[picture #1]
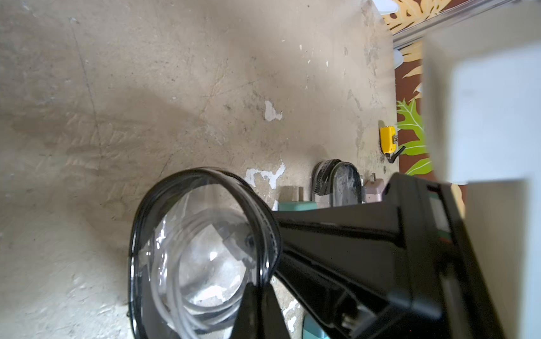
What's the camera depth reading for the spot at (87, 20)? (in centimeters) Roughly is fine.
12
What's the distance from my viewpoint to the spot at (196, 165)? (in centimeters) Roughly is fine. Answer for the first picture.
17
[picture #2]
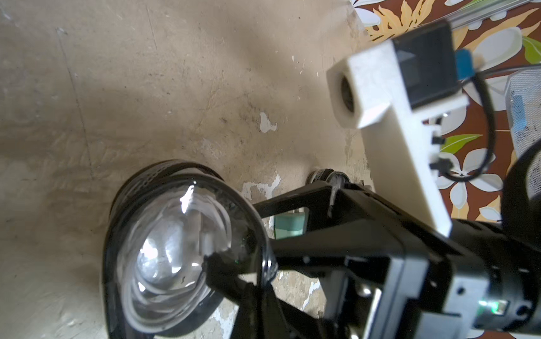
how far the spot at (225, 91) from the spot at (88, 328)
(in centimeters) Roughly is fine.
18
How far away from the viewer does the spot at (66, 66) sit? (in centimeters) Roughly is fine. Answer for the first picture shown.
11
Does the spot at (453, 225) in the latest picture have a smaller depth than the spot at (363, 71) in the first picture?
Yes.
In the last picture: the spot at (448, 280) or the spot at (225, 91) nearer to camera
spot at (448, 280)
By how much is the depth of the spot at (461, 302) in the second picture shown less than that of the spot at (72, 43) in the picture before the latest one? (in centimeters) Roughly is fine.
3
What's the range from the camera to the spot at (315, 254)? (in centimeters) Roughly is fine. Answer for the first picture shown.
9
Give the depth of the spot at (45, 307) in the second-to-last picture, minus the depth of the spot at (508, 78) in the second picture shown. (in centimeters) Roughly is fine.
-46
